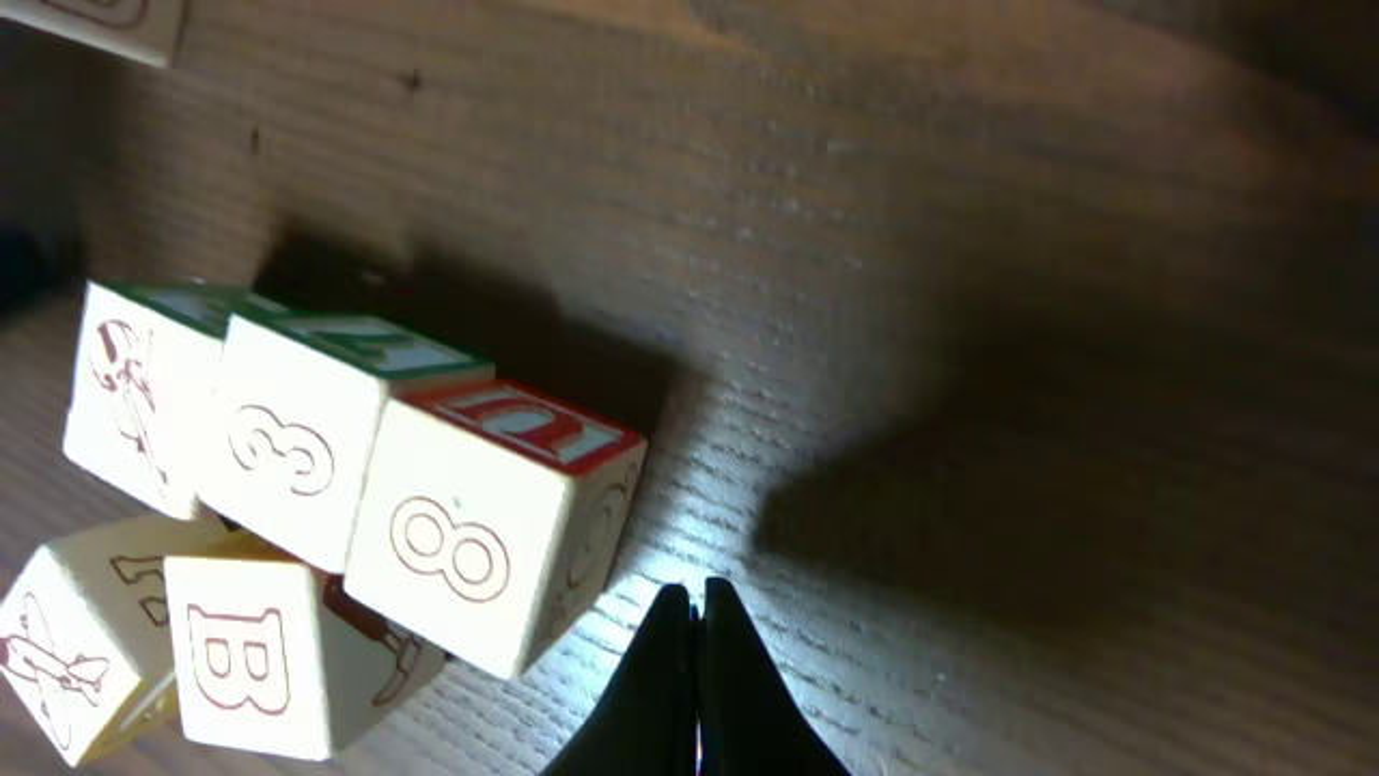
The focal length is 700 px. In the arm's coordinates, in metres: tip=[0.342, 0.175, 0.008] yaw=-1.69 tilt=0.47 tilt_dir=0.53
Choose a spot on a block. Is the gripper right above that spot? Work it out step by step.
Block: pixel (505, 470)
Spot straight below the gripper: (717, 595)
Offset right in the picture ≈ -0.020 m
Offset up in the picture ≈ 0.024 m
Picture right, in the arm's axes = (cos(yaw), sin(yaw)) = (cos(-1.69), sin(-1.69)) = (-0.119, -0.993)
Picture up, in the arm's axes = (-sin(yaw), cos(yaw)) = (0.993, -0.119)
Move = offset right · picture right + offset up · picture up = -0.020 · (-0.119, -0.993) + 0.024 · (0.993, -0.119) = (0.026, 0.017) m
Target = tip + move = (0.342, 0.175) + (0.026, 0.017) = (0.368, 0.192) m
Distance to move = √(0.026² + 0.017²) = 0.031 m
Lined up (within 0.02 m)? 0.031 ≥ 0.02, so no
